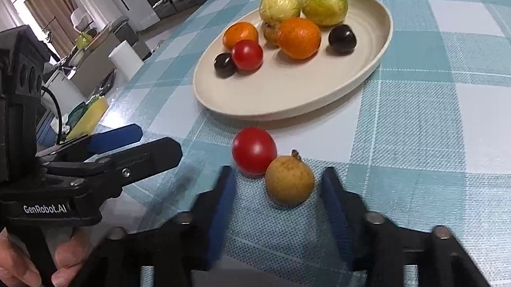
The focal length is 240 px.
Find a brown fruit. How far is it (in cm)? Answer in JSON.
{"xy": [290, 180], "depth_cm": 12.2}
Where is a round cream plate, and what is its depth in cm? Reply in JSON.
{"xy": [286, 87], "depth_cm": 20.4}
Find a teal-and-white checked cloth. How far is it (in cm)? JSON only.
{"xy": [457, 135], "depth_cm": 11.9}
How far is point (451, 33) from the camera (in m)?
0.174
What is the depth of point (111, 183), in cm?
10.1
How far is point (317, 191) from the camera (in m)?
0.135
